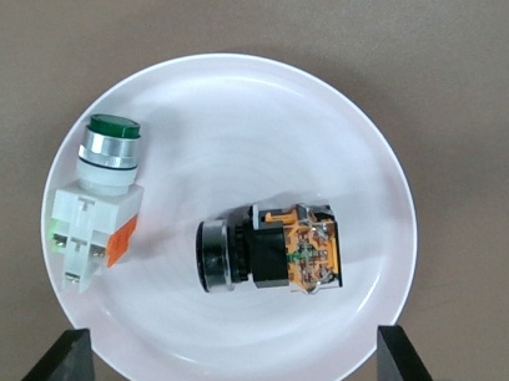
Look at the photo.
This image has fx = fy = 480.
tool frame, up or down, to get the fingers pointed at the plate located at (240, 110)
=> up
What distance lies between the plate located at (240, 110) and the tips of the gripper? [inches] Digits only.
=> 4.4
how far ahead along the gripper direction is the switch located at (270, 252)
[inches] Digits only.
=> 2.4
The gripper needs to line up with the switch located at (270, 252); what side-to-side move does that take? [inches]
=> 0.5 to the right
